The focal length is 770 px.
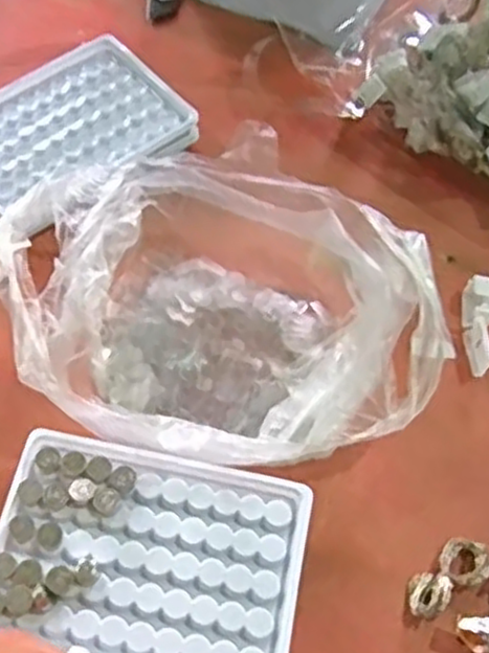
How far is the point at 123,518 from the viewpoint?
32.8 centimetres

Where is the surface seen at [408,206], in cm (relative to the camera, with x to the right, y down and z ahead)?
(9.8, -7.1, 47.5)

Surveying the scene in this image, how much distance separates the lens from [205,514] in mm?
333

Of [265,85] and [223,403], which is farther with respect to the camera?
[265,85]

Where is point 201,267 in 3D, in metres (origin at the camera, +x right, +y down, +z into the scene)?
(-0.024, -0.033, 0.432)

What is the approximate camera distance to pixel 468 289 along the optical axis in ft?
1.417

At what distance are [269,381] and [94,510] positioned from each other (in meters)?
0.118

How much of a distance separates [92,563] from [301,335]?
6.62 inches

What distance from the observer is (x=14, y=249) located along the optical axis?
36.7cm

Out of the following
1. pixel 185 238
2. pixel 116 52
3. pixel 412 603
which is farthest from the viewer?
pixel 116 52

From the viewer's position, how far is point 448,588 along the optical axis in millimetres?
343

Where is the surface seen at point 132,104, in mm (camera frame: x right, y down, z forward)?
(-67, -132, 469)

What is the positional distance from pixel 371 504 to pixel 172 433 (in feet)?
0.372

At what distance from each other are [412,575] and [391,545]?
0.054ft

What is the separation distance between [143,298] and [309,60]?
19.4 cm

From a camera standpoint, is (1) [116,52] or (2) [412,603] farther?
(1) [116,52]

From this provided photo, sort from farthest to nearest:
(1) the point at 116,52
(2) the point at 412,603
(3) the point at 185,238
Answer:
(1) the point at 116,52 → (3) the point at 185,238 → (2) the point at 412,603

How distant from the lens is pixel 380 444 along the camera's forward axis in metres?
0.391

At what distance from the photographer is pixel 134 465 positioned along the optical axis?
0.339 m

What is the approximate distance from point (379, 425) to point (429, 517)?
0.056m

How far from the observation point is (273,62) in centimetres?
49.2

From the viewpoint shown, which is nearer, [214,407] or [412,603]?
[412,603]

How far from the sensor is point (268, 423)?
0.373 m
